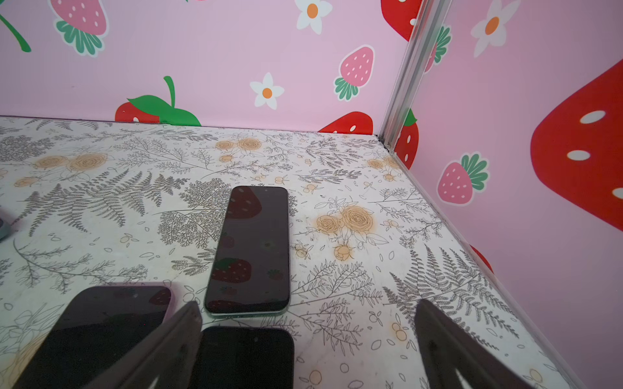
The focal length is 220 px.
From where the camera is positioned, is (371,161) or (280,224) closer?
(280,224)

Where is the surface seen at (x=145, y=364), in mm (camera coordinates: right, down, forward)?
(-49, 49, 65)

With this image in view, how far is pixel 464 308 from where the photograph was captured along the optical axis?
20.8cm

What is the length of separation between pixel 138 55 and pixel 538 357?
0.615 m

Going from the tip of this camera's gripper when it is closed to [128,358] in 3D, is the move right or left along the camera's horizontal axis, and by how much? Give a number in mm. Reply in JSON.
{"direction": "left", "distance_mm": 54}

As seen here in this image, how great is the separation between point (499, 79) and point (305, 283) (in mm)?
341

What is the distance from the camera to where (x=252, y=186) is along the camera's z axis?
0.929ft

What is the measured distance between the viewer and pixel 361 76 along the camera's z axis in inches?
17.18

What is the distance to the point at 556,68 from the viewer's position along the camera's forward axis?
22.6 cm

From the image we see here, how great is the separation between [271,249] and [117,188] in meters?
0.208

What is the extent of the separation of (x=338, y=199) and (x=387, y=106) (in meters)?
0.289

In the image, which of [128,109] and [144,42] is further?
[128,109]

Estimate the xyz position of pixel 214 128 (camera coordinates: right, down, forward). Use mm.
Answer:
(-173, -108, 405)

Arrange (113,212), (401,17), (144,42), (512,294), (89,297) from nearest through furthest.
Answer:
(89,297), (113,212), (512,294), (144,42), (401,17)

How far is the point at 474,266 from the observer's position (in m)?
0.246

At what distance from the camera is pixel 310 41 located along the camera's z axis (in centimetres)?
38.7

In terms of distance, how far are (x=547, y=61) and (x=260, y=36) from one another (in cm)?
38.4

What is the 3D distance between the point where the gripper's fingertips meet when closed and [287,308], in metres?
0.104

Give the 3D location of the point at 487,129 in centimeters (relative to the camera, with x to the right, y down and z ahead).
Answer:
(24.6, -7.8, 29.8)

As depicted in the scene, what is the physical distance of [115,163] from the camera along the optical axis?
0.299 metres

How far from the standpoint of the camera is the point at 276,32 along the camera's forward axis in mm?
374

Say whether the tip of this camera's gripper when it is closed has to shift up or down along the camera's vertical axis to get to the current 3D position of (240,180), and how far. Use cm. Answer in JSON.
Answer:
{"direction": "up", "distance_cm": 6.5}

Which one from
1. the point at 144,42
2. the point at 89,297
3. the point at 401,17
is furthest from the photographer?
the point at 401,17

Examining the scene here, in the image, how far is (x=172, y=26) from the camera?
34.9 centimetres

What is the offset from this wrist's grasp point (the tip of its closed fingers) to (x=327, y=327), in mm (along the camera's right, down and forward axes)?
(16, 55, 86)

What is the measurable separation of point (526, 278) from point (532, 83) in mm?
209

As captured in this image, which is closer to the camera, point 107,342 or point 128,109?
point 107,342
